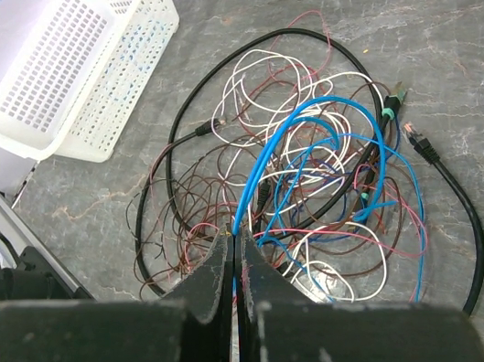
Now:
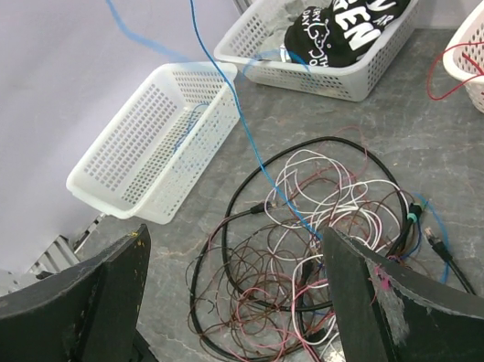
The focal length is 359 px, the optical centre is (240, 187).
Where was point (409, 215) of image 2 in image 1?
[384, 111]
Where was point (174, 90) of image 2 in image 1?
[98, 0]
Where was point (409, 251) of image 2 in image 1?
[386, 156]
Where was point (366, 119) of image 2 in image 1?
[328, 0]
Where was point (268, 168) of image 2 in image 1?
[214, 79]
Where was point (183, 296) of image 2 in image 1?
[128, 242]
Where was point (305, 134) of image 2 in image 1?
[255, 31]
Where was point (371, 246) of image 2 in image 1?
[338, 156]
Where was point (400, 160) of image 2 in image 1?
[371, 45]
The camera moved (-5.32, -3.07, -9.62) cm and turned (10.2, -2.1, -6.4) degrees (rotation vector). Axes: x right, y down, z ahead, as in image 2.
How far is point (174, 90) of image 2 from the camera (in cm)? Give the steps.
Match in image 1: (98, 0)
Lens distortion: small
Without the rotation = (98, 0) rotated by (-10.2, 2.1, 6.4) degrees = (139, 64)
Parallax in x = 139 − 174 = -35 px
Pixels from centre = 139 − 240 = -101 px
Depth = (focal length × move right − pixels from centre × move ahead) ÷ parallax = (359 × (-5.32) − (-101) × (-9.62)) ÷ (-35) = (-1909.88 − 971.62) ÷ (-35) = -2881.5 ÷ (-35) = 82.3 cm
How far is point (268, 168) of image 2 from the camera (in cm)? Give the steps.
Match in image 1: (214, 79)
Lens distortion: small
Without the rotation = (214, 79) rotated by (-10.2, 2.1, 6.4) degrees = (236, 144)
Parallax in x = 236 − 268 = -32 px
Pixels from centre = 236 − 240 = -4 px
Depth = (focal length × move right − pixels from centre × move ahead) ÷ parallax = (359 × (-5.32) − (-4) × (-9.62)) ÷ (-32) = (-1909.88 − 38.48) ÷ (-32) = -1948.36 ÷ (-32) = 60.9 cm
